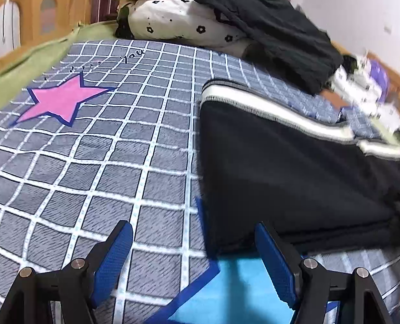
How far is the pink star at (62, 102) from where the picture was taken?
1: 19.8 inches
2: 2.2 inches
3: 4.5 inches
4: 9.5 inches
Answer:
4
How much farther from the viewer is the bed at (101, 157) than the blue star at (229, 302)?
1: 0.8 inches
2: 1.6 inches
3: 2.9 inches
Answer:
3
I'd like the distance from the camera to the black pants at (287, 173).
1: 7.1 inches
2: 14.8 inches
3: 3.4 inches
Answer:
1
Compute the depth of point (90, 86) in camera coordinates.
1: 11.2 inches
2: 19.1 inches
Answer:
1
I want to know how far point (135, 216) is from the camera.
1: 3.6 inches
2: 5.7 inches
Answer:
2
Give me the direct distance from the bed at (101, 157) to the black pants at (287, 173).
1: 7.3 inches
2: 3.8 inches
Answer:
1
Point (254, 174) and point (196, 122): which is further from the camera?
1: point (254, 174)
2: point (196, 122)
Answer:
2
